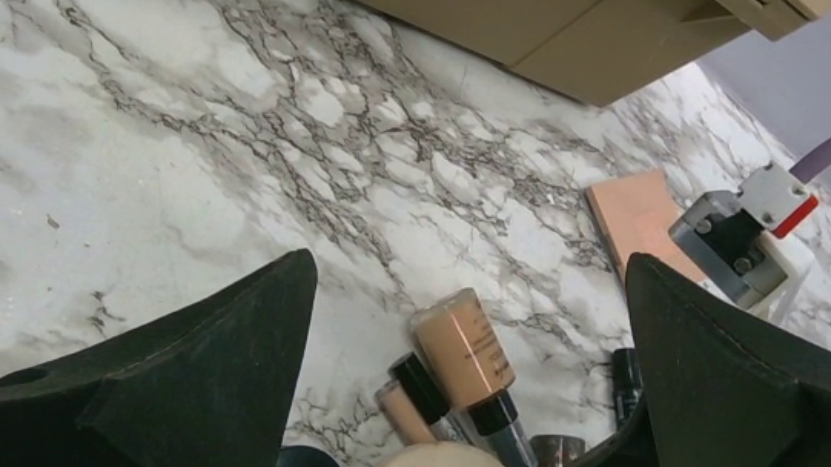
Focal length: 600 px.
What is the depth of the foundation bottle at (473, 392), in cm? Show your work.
True size: about 3.4 cm
Opposite edges: (451, 404), (513, 373)
Apparent size = sqrt((513 - 451)^2 + (404 - 373)^2) = 69 px
Distance = focal length * true size / apparent size = 600 * 3.4 / 69 = 29.6 cm
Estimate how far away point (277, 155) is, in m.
0.30
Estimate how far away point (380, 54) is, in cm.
37.4
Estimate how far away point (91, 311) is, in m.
0.23
